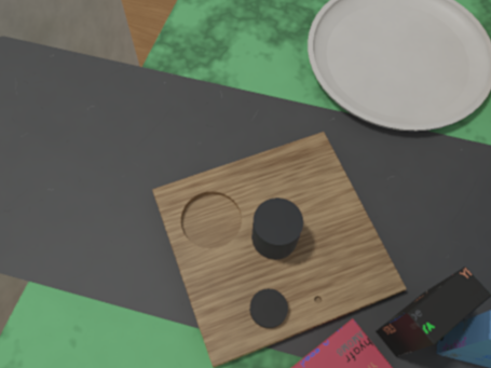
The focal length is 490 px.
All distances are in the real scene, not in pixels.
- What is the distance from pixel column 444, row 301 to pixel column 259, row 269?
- 14.3 centimeters.
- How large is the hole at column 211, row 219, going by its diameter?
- 5.2 centimeters.
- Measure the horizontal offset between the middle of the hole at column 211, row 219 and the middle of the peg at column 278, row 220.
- 5.6 centimeters.
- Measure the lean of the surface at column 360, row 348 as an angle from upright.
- 90 deg.
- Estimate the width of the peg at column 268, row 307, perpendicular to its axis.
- 3.0 centimeters.
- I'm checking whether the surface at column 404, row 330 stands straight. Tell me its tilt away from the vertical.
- 0 deg.
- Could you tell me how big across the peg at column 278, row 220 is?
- 3.9 centimeters.
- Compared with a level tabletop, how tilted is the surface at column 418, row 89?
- 0 deg.
